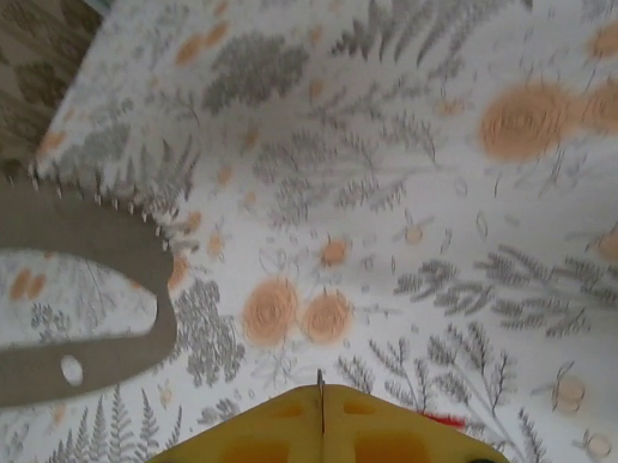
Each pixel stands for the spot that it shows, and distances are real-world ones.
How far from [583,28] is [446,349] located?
175 millimetres

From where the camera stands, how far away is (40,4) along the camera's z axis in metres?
0.694

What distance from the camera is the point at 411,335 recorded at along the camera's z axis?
22.1 cm

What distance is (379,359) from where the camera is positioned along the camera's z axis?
0.740 feet

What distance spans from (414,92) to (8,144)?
63.8cm

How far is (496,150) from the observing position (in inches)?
9.17

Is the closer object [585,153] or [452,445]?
[452,445]

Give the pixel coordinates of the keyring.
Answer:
(110, 231)

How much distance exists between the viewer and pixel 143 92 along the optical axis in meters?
0.509

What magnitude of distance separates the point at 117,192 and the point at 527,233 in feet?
1.230

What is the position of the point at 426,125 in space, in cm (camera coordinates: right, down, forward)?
(6.7, -6.1, 26.5)

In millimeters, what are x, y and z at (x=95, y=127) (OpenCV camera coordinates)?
(-251, -123, 551)

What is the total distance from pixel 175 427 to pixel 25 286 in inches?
11.89

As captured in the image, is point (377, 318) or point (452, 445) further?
point (377, 318)

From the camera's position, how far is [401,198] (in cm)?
25.5

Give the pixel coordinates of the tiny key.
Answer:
(444,420)

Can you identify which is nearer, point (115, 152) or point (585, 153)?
point (585, 153)

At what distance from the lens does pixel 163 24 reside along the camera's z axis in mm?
553

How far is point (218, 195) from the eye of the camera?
354mm
